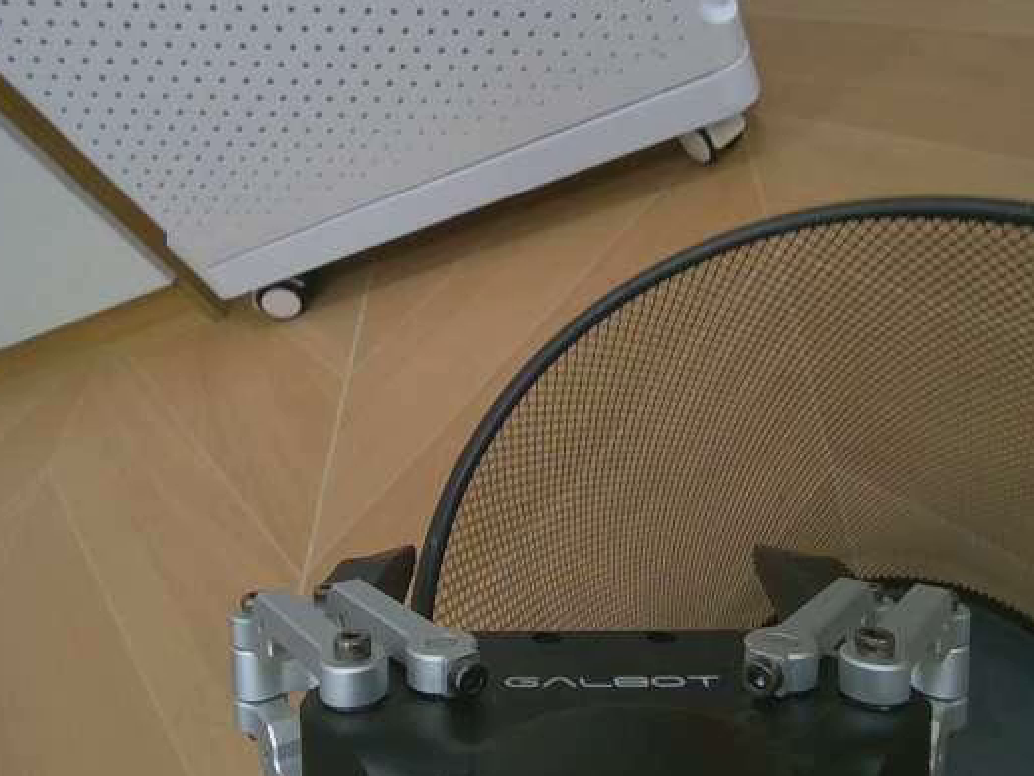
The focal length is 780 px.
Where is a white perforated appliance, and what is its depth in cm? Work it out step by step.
Position in the image: (308, 76)
Edge pixels: (26, 96), (755, 96)
Size in the image = 755 - 26 = 729 px
True size ≈ 57.3 cm
Depth = focal length · true size / size in the image = 780 · 57.3 / 729 = 61.3 cm
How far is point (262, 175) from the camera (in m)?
0.668
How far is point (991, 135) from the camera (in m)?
0.588
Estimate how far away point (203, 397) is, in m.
0.789
